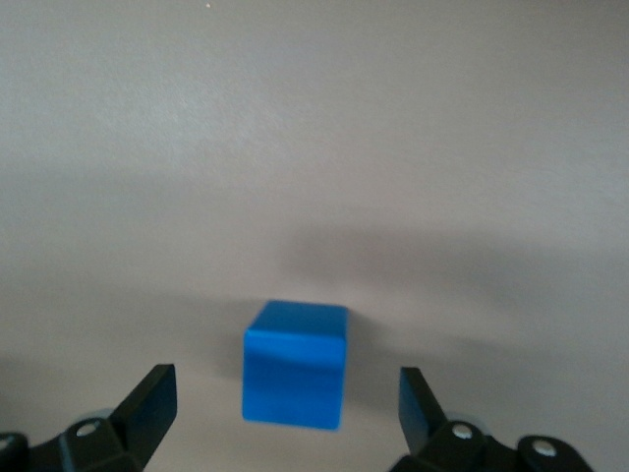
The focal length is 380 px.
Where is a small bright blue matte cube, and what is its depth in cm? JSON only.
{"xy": [296, 341], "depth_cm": 17.9}
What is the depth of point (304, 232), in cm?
22.3
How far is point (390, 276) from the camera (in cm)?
22.3
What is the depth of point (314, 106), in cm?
21.3
